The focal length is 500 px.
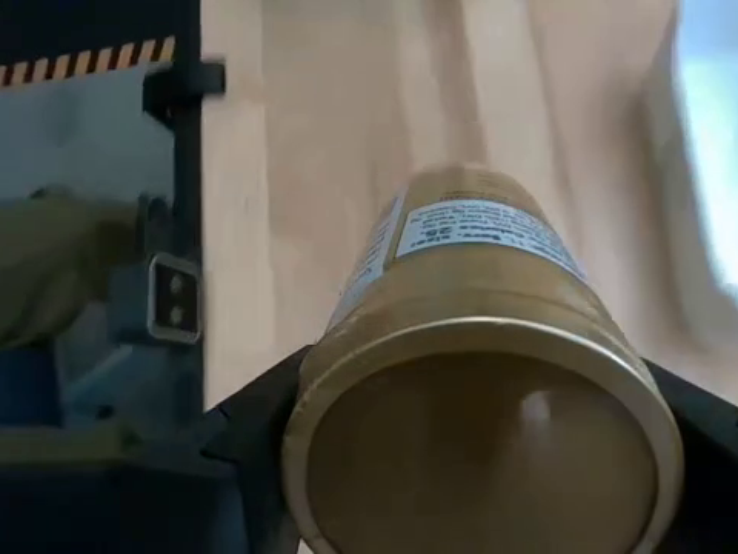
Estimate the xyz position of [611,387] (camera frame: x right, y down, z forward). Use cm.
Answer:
(3.2, 1.5, 6.3)

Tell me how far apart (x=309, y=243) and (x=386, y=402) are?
0.25 meters

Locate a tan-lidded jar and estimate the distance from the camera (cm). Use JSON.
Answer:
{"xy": [475, 400], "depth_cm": 6.9}

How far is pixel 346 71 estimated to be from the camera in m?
0.34

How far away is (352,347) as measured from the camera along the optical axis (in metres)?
0.07

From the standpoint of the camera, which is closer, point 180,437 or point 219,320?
point 180,437

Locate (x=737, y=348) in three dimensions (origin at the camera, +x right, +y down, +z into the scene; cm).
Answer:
(17.2, 3.3, 21.6)

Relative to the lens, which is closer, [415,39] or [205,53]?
[415,39]

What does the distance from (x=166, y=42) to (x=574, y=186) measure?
0.30 metres

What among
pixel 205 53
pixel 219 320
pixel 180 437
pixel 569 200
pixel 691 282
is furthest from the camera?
pixel 205 53

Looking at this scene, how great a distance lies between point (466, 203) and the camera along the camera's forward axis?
0.346ft

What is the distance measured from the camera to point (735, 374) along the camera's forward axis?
0.25 metres

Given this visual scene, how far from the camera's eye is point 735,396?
247mm

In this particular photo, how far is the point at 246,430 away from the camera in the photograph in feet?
0.23

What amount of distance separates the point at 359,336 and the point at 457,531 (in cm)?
3.6

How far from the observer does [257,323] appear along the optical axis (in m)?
0.31

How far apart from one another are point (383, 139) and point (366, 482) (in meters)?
0.27

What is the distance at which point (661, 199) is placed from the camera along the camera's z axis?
0.27 m
